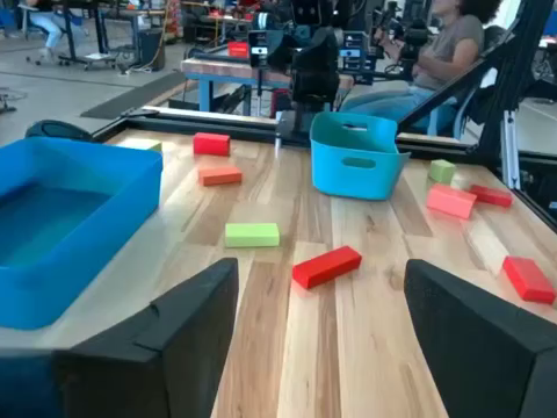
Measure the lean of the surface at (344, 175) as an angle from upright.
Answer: 8 degrees.
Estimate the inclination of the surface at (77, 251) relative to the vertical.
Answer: 8 degrees.
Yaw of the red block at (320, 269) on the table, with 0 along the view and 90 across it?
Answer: 54 degrees.
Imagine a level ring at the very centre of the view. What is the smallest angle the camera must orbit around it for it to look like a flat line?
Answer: 28 degrees.
